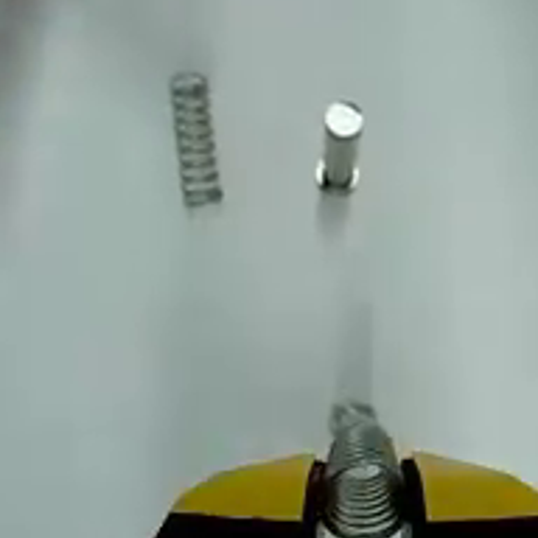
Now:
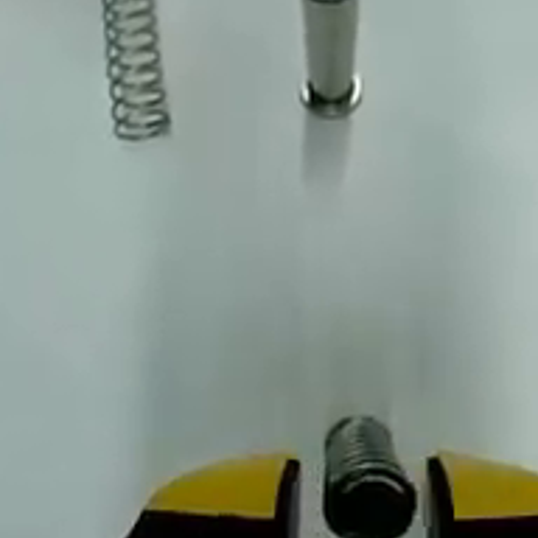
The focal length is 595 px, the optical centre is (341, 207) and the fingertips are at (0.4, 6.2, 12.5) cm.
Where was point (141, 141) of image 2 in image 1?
[200, 206]
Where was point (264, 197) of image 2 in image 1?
[286, 252]
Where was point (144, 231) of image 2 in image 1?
[200, 272]
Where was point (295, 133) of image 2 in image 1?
[311, 204]
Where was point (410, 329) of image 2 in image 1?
[391, 357]
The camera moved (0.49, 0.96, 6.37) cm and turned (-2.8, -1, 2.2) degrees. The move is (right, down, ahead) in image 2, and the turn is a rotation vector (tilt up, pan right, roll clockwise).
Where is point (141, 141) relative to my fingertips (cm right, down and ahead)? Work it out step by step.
In image 1: (200, 206)
Lens distortion: small
Corrected for the turn = (200, 206) rotated by (2.8, 1, -2.2) degrees = (210, 182)
Disparity in x = 210 - 141 = 69 px
Pixels from centre = 210 - 341 = -131 px
Depth = (focal length · move right - pixels from centre · move ahead) / disparity = (595 · 0.49 - (-131) · 6.37) / 69 = (291.55 - (-834.47)) / 69 = 1126.02 / 69 = 16.3 cm
Right of the camera ≈ -5.8 cm
Down from the camera ≈ -1.9 cm
Offset = (right, down, depth) - fingertips = (-5.8, -1.9, 16.3) - (0.4, 6.2, 12.5) = (-6.2, -8.1, 3.8) cm
Would the fingertips close on that exact spot? no
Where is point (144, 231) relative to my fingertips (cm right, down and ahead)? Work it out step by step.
In image 1: (200, 272)
Lens distortion: small
Corrected for the turn = (200, 272) rotated by (2.8, 1, -2.2) degrees = (214, 248)
Disparity in x = 214 - 144 = 70 px
Pixels from centre = 214 - 341 = -127 px
Depth = (focal length · move right - pixels from centre · move ahead) / disparity = (595 · 0.49 - (-127) · 6.37) / 70 = (291.55 - (-808.99)) / 70 = 1100.54 / 70 = 15.7 cm
Right of the camera ≈ -5.4 cm
Down from the camera ≈ 0.7 cm
Offset = (right, down, depth) - fingertips = (-5.4, 0.7, 15.7) - (0.4, 6.2, 12.5) = (-5.8, -5.5, 3.2) cm
Would the fingertips close on that exact spot? no
